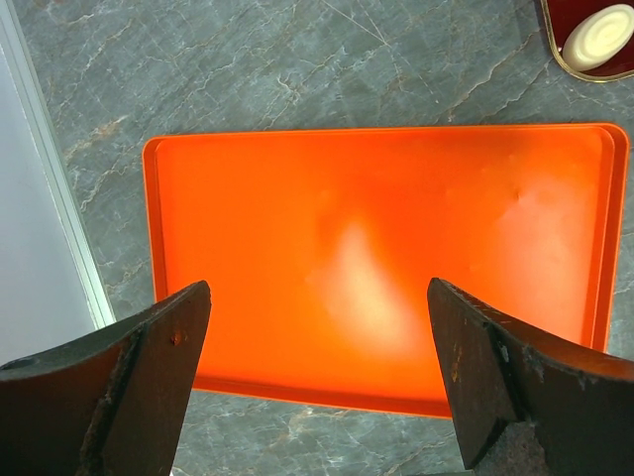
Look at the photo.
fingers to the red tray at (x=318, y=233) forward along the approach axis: 10.4 centimeters
